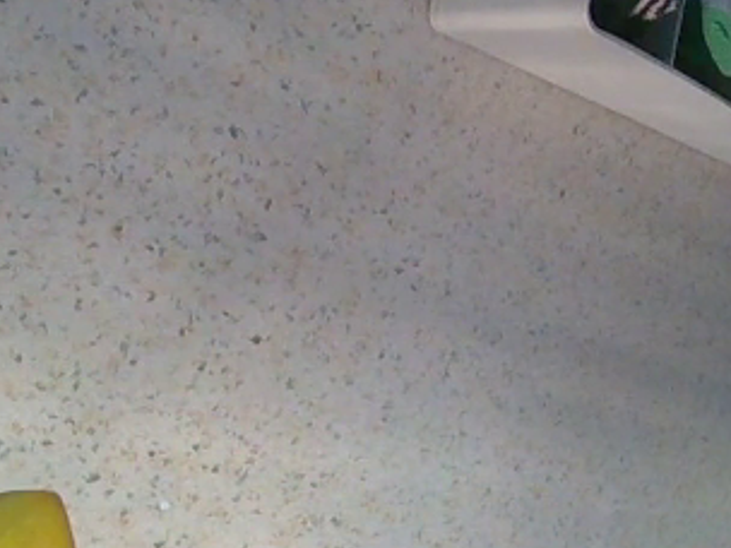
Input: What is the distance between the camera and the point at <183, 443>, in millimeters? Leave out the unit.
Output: 327
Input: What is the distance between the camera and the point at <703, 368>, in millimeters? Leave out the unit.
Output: 572
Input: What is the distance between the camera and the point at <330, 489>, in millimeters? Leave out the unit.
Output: 376
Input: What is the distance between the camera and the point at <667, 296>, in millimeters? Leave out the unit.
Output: 528
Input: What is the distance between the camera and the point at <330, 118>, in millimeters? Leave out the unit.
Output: 346
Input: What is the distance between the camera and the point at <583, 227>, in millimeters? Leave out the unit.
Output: 463
